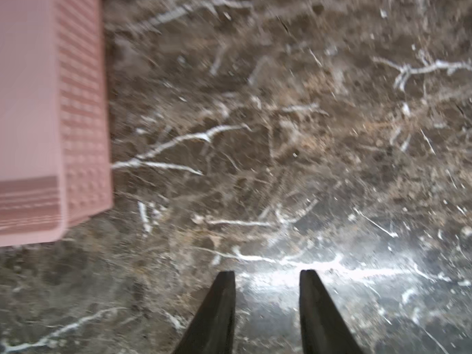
[request] How far is the fingertip position from the pink basket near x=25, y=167?
[reply] 38.8 cm
